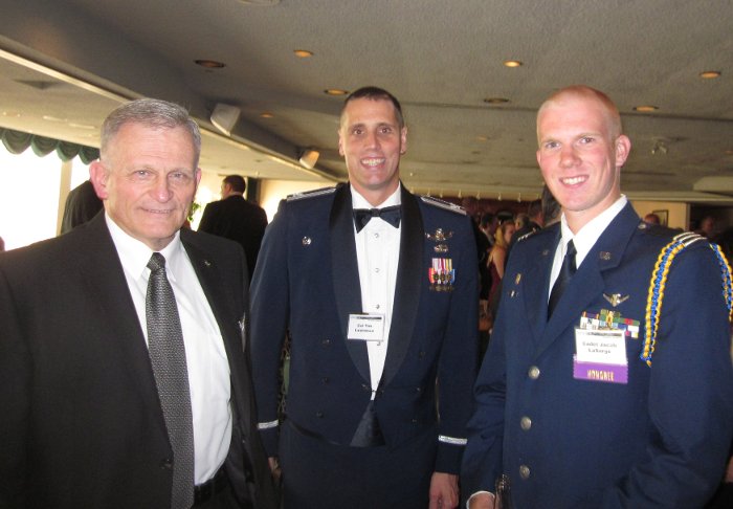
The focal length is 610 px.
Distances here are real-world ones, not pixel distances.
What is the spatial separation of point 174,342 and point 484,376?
2.94 ft

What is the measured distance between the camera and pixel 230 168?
587 inches

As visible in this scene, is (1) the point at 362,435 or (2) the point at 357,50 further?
(2) the point at 357,50

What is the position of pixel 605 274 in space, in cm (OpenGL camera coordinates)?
(56, -5, -143)

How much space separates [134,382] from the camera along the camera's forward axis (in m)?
1.31

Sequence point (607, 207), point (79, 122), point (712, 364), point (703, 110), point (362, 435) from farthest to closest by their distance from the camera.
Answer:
point (79, 122) → point (703, 110) → point (362, 435) → point (607, 207) → point (712, 364)

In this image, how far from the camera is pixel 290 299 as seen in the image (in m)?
2.03

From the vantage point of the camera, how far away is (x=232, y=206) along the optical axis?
5438 millimetres

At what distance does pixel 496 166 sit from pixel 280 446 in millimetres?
12129

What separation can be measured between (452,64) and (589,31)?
136 cm

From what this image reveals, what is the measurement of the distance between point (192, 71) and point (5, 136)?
5728 mm

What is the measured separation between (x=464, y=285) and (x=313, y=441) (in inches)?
27.6

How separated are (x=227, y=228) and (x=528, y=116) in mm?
4355

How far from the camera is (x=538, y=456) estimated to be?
1461 mm

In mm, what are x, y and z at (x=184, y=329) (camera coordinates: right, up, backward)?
(-447, -184, -1503)

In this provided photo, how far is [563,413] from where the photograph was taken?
1.42 m

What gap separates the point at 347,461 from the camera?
1.88 m

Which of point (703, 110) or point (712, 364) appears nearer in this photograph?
point (712, 364)

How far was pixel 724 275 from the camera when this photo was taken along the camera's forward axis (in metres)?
1.35

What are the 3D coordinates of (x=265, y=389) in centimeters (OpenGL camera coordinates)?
(-34, -45, -203)

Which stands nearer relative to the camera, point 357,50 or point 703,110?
point 357,50

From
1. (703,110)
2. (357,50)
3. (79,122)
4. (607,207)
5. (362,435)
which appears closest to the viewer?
(607,207)

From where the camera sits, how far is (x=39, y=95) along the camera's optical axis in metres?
6.79
